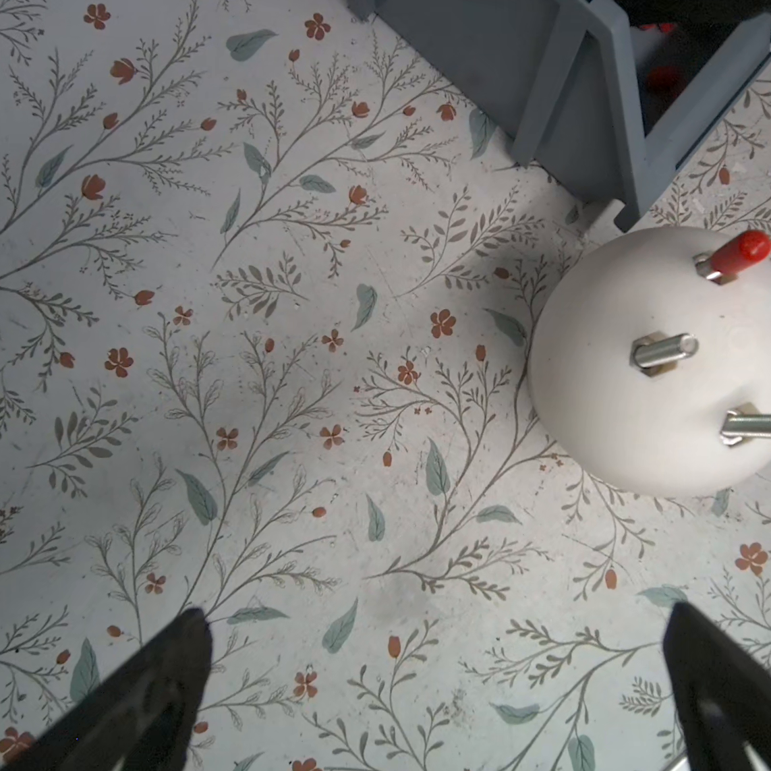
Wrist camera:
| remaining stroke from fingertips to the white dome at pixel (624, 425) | 9.0 centimeters |
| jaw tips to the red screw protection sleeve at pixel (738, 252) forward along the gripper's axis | 9.2 centimeters |
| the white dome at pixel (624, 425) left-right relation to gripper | right |
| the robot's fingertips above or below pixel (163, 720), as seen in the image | above |
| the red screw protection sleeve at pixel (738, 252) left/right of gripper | right |
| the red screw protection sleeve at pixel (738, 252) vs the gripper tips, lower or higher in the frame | higher |
